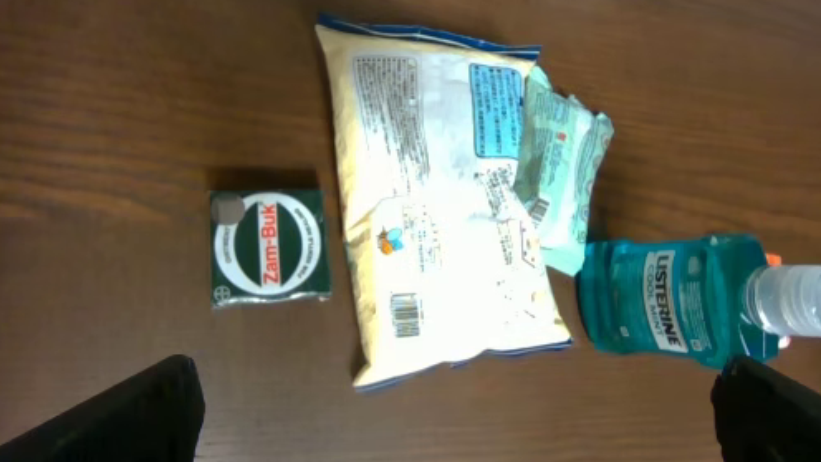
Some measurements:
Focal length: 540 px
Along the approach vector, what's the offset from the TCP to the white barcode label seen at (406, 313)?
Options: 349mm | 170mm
170mm
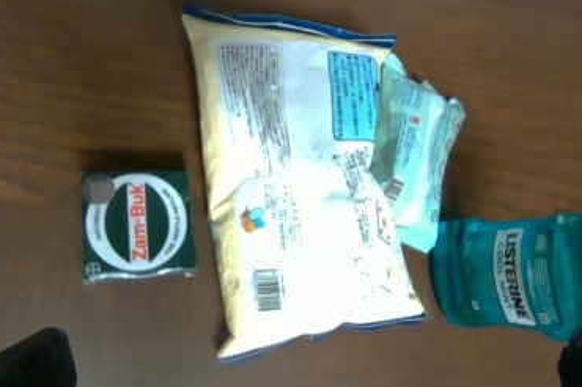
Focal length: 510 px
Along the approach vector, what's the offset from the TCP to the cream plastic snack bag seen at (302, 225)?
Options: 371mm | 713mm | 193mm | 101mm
193mm
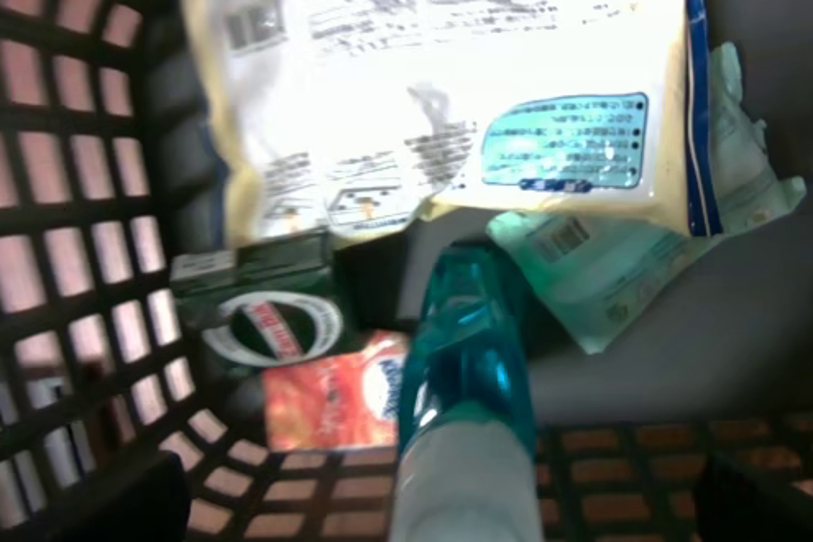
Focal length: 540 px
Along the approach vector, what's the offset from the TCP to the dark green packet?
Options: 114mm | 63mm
114mm
